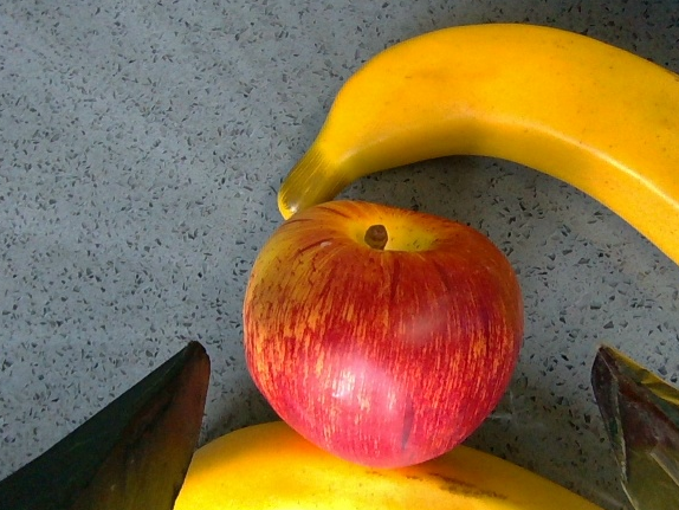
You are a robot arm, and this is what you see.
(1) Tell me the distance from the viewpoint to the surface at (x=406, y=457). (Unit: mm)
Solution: Maybe 112 millimeters.
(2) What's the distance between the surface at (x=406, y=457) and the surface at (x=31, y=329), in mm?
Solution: Close to 173 millimeters.
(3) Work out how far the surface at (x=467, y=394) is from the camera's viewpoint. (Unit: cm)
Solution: I'd say 10.4 centimeters.
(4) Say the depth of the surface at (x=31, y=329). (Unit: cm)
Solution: Looks like 20.2 centimeters.
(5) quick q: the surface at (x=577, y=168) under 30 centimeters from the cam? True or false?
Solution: true
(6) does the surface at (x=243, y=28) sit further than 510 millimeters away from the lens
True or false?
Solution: false
